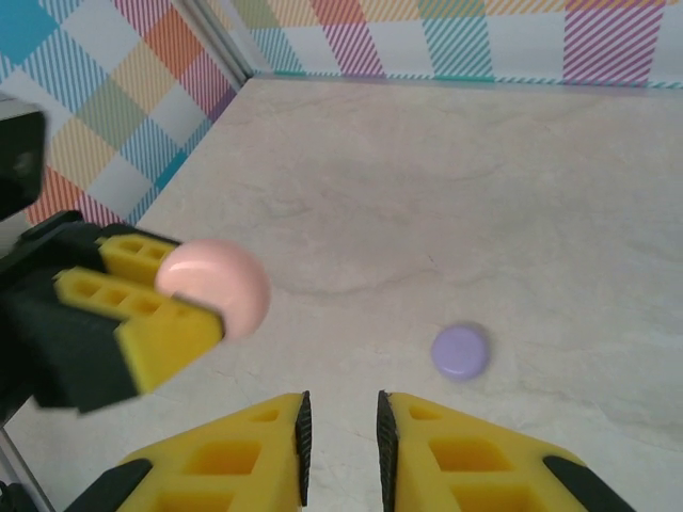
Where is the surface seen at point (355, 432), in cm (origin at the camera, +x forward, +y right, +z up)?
(39.2, 1.8, -16.4)

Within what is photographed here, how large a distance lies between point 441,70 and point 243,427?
627mm

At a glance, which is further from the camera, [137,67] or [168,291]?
[137,67]

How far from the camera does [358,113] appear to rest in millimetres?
626

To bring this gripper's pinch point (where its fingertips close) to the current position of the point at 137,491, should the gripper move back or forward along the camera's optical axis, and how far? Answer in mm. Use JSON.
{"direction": "back", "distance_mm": 38}

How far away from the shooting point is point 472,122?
527 millimetres

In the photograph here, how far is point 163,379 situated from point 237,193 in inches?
19.97

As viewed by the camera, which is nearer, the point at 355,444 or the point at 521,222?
the point at 355,444

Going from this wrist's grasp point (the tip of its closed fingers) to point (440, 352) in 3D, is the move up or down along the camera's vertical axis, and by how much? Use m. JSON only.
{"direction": "down", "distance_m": 0.051}

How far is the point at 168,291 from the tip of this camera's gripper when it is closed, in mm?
110

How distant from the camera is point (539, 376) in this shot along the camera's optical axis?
35.4 cm

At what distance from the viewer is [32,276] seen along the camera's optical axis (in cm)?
16.4

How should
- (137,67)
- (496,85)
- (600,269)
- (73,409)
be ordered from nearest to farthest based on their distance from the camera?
(73,409)
(600,269)
(496,85)
(137,67)

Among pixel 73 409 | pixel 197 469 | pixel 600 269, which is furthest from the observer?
pixel 600 269

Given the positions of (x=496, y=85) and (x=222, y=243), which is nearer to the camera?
(x=222, y=243)

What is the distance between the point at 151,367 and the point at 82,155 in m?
0.652

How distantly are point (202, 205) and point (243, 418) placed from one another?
63.1cm

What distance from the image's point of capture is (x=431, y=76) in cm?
61.8

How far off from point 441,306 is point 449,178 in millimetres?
165

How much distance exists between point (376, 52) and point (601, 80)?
31.0 cm

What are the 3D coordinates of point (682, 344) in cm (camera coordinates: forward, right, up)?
(32.5, 27.1, -6.8)

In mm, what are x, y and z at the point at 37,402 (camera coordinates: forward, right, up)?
(176, -126, -62)

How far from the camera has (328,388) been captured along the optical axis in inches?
16.71

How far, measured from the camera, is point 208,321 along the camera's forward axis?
0.558 feet

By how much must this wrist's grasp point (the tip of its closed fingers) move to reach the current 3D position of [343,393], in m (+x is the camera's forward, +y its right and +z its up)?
(0.323, 0.005, -0.100)

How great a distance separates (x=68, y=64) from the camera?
629mm

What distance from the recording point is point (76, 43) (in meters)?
0.630
